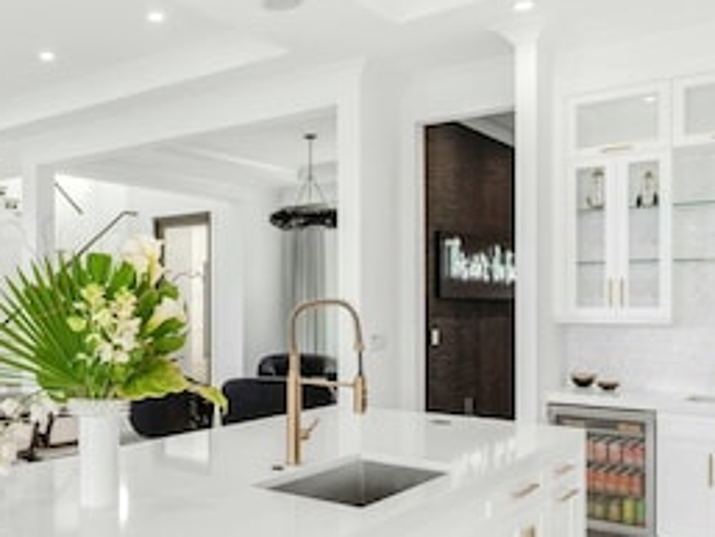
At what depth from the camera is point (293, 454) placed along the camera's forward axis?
252cm

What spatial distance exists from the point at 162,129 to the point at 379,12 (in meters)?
2.44

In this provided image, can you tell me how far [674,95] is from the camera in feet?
16.5

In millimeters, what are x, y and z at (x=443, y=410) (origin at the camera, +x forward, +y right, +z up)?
(6267, 566, -1051)

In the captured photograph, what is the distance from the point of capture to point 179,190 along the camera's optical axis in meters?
9.42

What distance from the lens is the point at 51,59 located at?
17.9ft

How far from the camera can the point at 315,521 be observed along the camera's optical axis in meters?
1.91

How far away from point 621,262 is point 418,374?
1.48m

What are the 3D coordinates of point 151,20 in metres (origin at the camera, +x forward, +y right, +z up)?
(4.86, -1.27, 1.51)

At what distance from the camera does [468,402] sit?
6590 mm

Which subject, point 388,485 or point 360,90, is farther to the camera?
point 360,90

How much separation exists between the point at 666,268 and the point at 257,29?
8.56ft

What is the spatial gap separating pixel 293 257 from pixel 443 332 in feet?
18.1

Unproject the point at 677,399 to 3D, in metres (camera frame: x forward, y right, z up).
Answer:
(4.95, 1.65, -0.72)

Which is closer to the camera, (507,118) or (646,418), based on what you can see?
(646,418)

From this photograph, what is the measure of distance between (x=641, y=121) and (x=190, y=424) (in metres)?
4.03

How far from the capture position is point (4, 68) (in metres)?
5.54

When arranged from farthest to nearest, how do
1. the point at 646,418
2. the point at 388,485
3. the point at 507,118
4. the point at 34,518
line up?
the point at 507,118 > the point at 646,418 > the point at 388,485 > the point at 34,518

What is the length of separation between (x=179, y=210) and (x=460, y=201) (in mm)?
5548

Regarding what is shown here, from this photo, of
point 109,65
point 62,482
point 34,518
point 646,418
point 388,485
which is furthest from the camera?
point 109,65

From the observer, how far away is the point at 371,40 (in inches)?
193

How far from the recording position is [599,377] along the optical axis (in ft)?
17.4

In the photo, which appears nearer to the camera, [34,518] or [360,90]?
[34,518]
